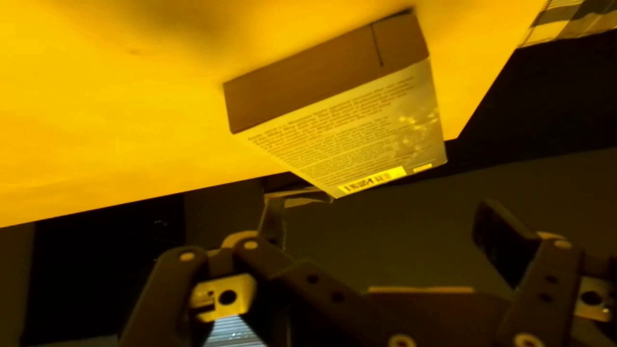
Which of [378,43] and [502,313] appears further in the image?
[378,43]

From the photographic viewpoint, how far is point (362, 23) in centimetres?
17.6

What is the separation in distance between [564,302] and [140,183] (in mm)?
350

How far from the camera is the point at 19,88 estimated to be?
0.602 ft

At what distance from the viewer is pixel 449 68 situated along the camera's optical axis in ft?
0.757

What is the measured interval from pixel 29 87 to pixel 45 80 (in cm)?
1.2

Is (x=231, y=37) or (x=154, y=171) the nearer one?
(x=231, y=37)

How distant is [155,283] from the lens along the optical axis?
3.81 inches

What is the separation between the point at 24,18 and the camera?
0.143 m

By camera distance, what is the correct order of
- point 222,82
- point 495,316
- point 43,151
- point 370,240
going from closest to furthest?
point 495,316, point 222,82, point 43,151, point 370,240

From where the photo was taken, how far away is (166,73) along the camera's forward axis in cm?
18.9

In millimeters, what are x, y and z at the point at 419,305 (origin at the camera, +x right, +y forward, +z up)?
(28, 91, -34)

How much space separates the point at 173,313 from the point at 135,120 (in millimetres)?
182

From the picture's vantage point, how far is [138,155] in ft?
0.938

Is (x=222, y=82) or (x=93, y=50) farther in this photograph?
(x=222, y=82)

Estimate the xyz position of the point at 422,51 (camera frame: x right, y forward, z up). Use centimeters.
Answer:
(5.3, 16.7, 5.8)

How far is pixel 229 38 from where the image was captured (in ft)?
0.561

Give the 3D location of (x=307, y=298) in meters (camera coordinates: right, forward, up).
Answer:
(-0.001, 0.084, -0.030)

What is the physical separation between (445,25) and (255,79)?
0.107 meters

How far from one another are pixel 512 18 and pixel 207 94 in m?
0.176

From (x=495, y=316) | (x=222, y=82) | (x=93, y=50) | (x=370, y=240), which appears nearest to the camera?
(x=495, y=316)

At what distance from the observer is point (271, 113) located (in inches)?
7.60

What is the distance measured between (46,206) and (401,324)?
0.425 m
